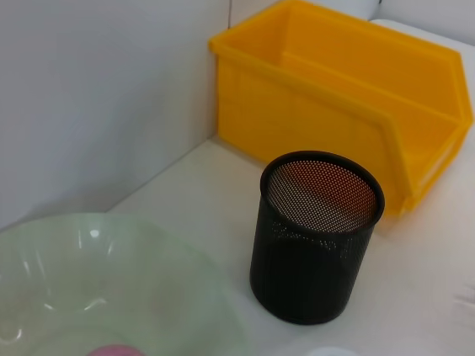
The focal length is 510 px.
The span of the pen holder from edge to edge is 76 mm.
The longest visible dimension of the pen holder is 128 mm.
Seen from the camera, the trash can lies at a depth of 436 mm.
